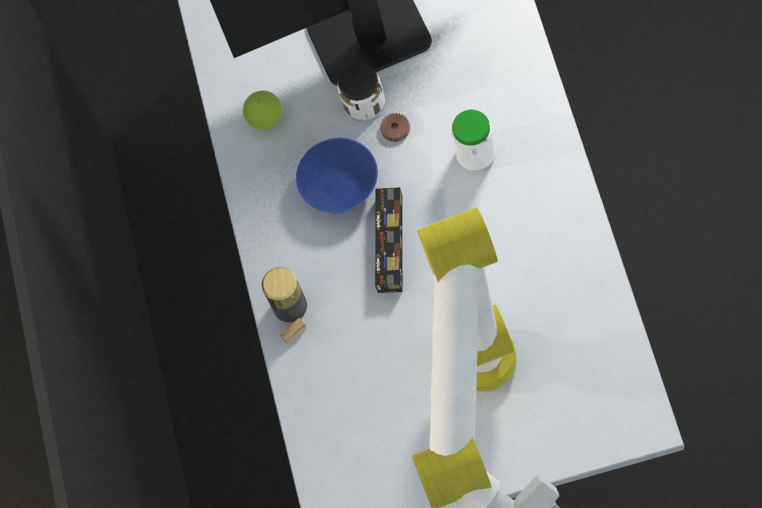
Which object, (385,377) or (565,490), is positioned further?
(565,490)

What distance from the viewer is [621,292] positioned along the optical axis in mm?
3491

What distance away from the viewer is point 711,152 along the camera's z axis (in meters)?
4.555

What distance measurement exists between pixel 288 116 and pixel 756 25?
1.494 m

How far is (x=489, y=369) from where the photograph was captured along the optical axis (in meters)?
3.418

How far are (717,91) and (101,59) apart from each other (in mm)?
1576

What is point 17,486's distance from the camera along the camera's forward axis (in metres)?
4.452

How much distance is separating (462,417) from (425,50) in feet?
3.423

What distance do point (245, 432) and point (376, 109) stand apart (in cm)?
107.8

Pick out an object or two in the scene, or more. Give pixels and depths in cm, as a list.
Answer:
- can (284, 294): 344.5 cm
- box (388, 240): 355.1 cm

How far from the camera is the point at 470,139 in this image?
11.549ft

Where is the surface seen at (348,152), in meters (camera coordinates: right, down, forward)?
(-0.062, -0.198, 3.653)

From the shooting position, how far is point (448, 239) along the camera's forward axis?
292.0 cm

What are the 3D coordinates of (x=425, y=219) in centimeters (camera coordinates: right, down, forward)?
(8.6, -6.6, 360.1)

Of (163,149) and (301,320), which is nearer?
(301,320)

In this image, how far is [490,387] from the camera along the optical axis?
343.3cm

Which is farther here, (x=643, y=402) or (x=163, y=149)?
(x=163, y=149)

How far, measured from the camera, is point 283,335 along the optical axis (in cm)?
352.0
